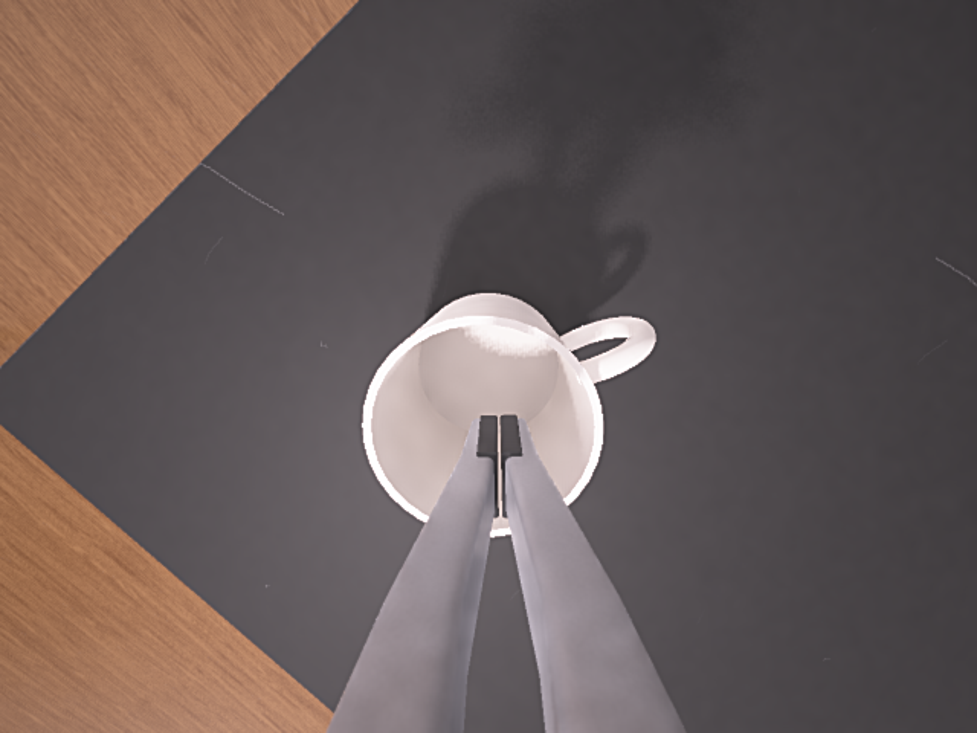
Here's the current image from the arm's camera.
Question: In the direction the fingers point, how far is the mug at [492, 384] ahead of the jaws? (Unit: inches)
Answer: 3.6 in

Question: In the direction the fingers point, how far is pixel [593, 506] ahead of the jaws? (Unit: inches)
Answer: 3.7 in

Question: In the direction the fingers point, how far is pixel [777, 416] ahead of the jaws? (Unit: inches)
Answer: 3.7 in

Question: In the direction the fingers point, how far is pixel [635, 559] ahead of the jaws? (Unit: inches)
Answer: 3.7 in

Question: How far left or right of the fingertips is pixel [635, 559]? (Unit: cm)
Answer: 9.8 cm right

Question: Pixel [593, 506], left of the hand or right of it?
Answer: right

